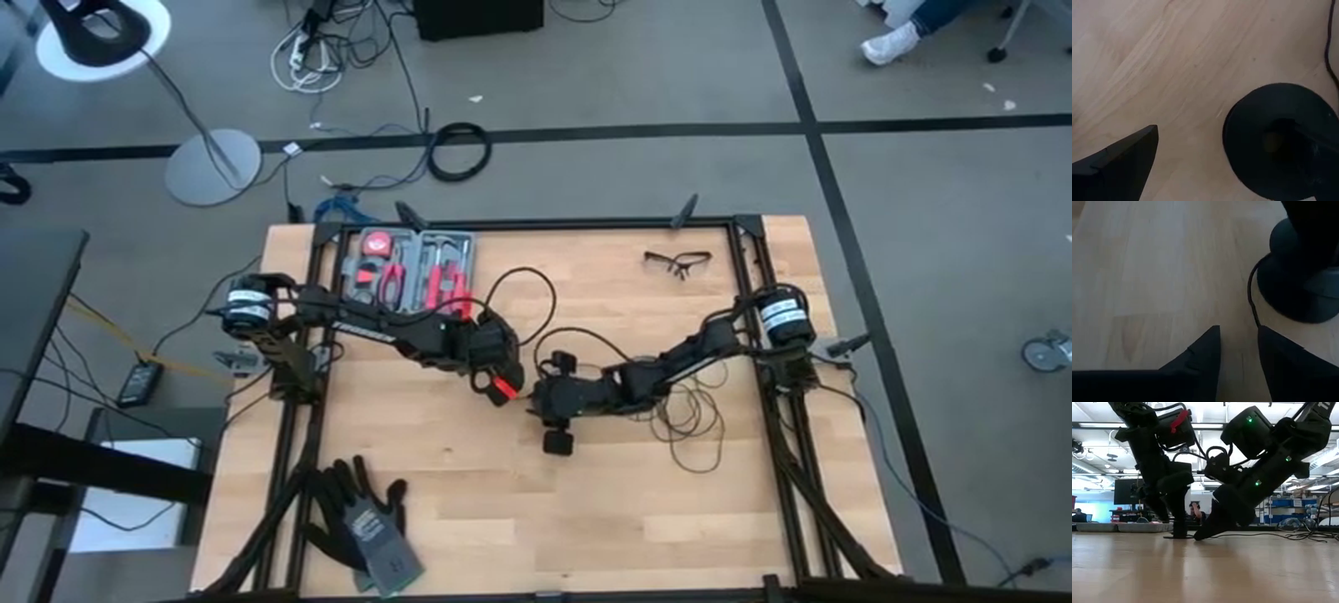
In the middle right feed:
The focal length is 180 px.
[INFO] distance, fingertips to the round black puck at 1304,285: 1.8 inches
